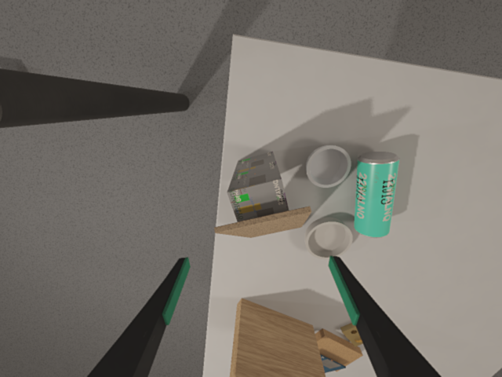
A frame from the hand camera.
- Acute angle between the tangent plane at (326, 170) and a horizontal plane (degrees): 0
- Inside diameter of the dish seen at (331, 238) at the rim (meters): 0.076
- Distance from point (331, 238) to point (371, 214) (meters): 0.097
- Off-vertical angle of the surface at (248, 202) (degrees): 90
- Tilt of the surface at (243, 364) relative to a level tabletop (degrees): 90
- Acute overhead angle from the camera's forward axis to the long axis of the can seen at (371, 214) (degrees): 13
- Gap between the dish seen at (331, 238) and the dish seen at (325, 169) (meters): 0.069
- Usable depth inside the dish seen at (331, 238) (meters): 0.015
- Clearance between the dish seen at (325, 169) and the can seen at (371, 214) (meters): 0.011
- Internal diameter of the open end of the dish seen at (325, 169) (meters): 0.058
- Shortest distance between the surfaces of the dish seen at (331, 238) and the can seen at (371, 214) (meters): 0.008
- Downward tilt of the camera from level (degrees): 67
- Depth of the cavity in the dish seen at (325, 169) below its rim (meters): 0.018
